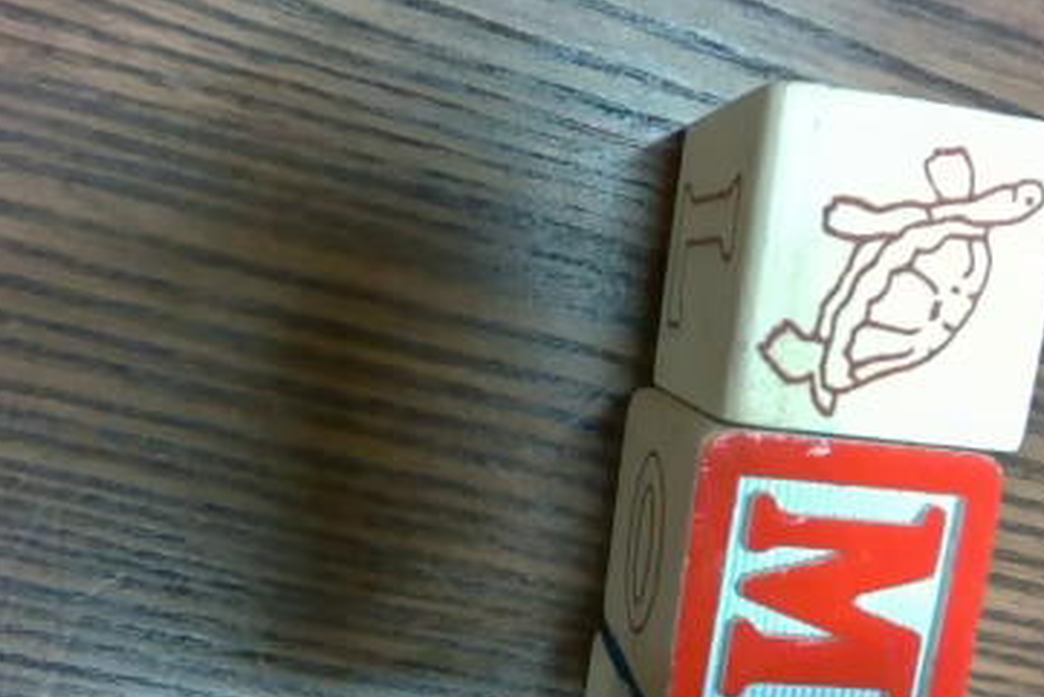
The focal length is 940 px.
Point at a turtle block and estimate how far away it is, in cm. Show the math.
Position in the image: (874, 206)
Edge pixels: (836, 432), (888, 98)
Size in pixels = sqrt((888 - 836)**2 + (432 - 98)**2) = 338 px
Physical size ~ 3.0 cm
Distance = focal length * physical size / size in pixels = 940 * 3.0 / 338 = 8.3 cm
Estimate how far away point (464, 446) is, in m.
0.11
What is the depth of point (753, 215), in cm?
8.2
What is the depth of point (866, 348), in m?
0.08
